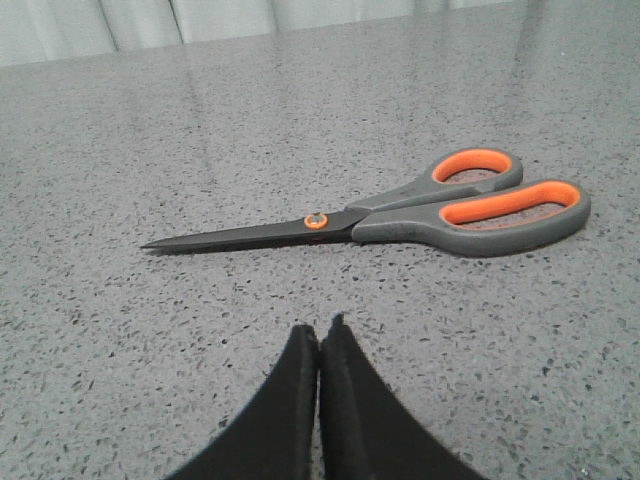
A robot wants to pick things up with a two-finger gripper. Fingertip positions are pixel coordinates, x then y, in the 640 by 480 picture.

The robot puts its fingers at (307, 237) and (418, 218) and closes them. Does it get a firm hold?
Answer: No

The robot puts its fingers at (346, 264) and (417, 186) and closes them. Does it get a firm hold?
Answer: No

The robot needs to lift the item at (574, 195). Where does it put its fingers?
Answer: [[342, 201], [388, 260]]

